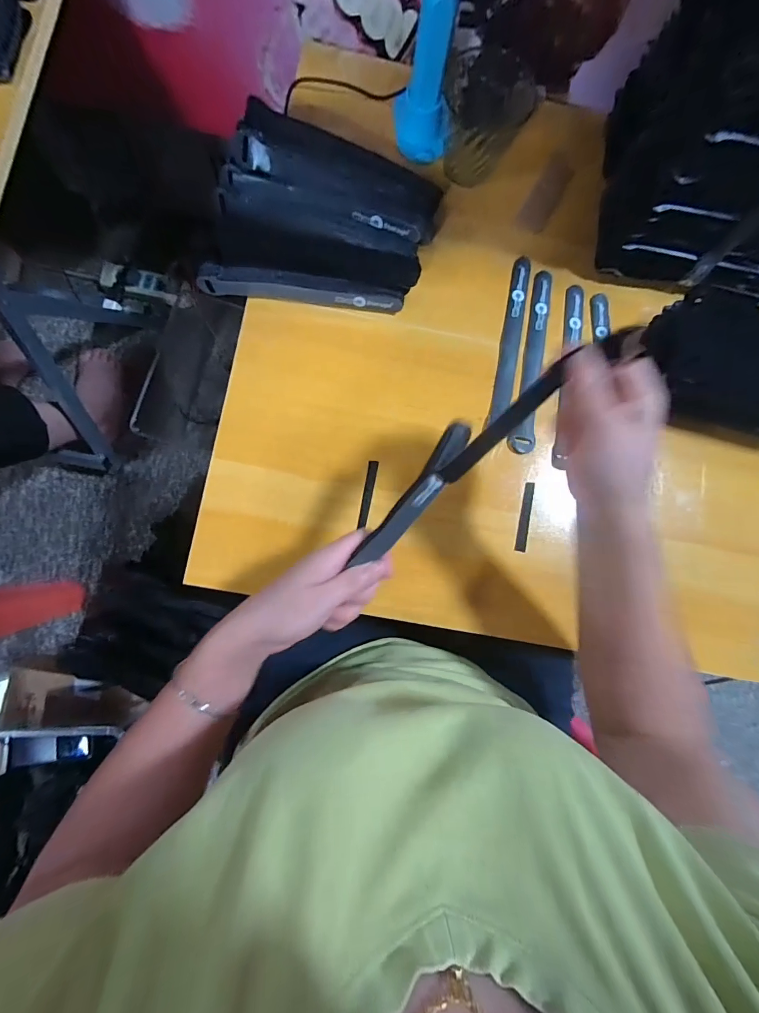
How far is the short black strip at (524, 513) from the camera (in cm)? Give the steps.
Edges: (530, 482), (519, 552)
Real span ≈ 7.2 cm
Span in the image = sqrt((530 - 519)^2 + (552 - 482)^2) = 71 px
Focal length ≈ 400 px
Distance from the camera = focal length * real span / span in the image = 400 * 7.2 / 71 = 40.6 cm
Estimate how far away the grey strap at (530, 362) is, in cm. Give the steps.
Edges: (541, 270), (520, 454)
Real span ≈ 20.4 cm
Span in the image = sqrt((541 - 520)^2 + (454 - 270)^2) = 185 px
Distance from the camera = focal length * real span / span in the image = 400 * 20.4 / 185 = 44.1 cm
